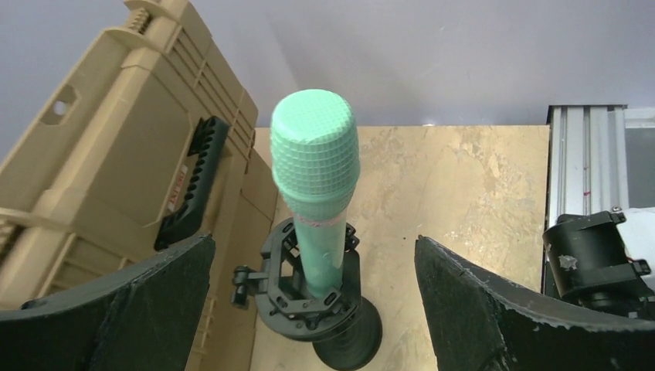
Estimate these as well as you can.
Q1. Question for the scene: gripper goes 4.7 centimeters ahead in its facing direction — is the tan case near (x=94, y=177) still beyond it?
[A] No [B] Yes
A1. [B]

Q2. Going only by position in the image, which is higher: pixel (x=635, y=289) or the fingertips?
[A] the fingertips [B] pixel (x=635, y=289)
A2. [A]

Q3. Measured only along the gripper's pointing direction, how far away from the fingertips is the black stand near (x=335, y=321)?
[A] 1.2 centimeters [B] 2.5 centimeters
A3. [A]

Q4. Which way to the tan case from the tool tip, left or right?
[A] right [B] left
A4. [B]

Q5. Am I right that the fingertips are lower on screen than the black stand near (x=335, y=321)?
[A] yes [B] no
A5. [B]

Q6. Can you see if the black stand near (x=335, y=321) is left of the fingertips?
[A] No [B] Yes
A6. [A]

